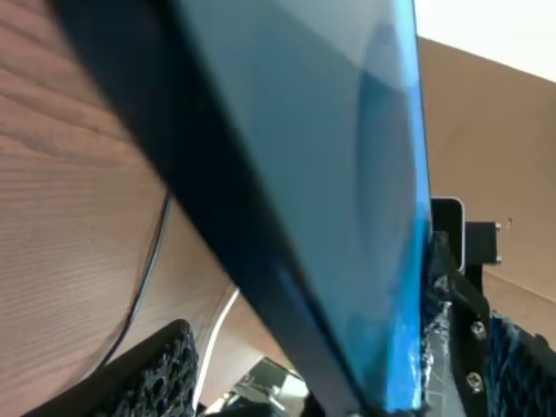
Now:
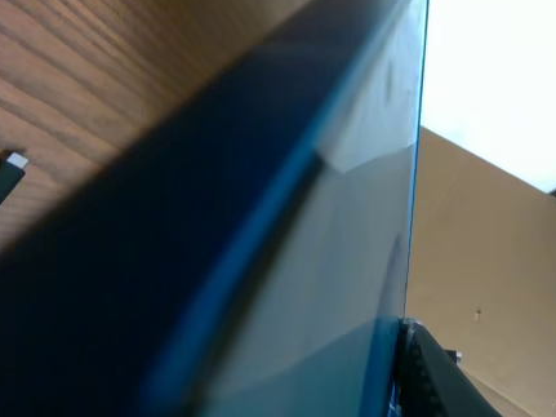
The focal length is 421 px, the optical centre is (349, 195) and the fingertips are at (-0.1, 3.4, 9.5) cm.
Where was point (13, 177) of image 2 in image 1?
out of view
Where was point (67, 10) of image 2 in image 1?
out of view
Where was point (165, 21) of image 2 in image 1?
out of view
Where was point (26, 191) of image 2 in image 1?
[1, 164]
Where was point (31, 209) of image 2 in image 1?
[13, 181]
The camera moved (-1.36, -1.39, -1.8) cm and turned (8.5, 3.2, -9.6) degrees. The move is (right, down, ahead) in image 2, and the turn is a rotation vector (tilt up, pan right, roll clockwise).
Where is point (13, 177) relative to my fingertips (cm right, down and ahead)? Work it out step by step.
In image 1: out of view, so can't triangulate
Depth: about 20.2 cm
Right of the camera: about -16.4 cm
Down from the camera: about -0.9 cm
From the fingertips = (right, down, depth) - fingertips = (-16.4, -0.9, 20.2) - (-0.1, 3.4, 9.5) = (-16.3, -4.3, 10.7) cm
Is that point where the fingertips would close? no
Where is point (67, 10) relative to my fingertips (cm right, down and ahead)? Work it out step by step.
In image 1: out of view, so can't triangulate
Depth: about 19.2 cm
Right of the camera: about -13.0 cm
Down from the camera: about -8.5 cm
From the fingertips = (right, down, depth) - fingertips = (-13.0, -8.5, 19.2) - (-0.1, 3.4, 9.5) = (-12.9, -11.9, 9.7) cm
Is that point where the fingertips would close? no
